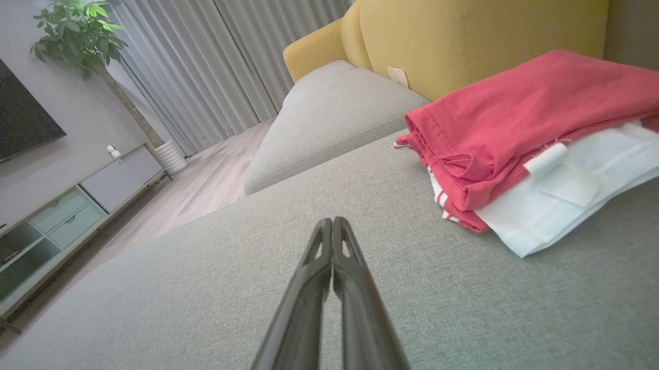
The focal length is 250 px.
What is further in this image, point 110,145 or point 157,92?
point 157,92

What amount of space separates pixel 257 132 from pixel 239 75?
0.944m

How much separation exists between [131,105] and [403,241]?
374.6 cm

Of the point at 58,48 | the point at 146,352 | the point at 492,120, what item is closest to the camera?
the point at 492,120

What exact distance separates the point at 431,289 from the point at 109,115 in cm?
384.6

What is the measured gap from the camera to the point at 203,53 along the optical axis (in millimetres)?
3226

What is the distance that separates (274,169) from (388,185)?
1.444ft

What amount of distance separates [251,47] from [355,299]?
391.6 centimetres

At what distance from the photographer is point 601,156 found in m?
0.158

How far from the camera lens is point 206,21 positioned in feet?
10.012

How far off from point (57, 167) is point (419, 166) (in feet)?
9.998

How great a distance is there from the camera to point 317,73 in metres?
2.142

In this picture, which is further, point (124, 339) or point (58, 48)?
point (58, 48)

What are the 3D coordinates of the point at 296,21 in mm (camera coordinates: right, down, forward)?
(-420, -2293, 3118)

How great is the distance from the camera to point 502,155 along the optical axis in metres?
0.181

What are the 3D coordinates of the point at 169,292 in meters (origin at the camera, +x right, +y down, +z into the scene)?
(-0.192, 0.104, 0.298)

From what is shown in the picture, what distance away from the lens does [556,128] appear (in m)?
0.167

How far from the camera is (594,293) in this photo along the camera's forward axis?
0.446 feet

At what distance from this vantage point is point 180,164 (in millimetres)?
3208

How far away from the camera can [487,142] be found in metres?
0.197

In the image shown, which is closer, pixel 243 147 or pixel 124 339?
pixel 124 339

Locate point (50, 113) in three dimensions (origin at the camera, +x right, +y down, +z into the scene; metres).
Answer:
(-2.555, -0.838, 2.184)

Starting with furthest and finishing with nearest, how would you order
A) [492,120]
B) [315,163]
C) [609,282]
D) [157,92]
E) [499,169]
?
[157,92] → [315,163] → [492,120] → [499,169] → [609,282]
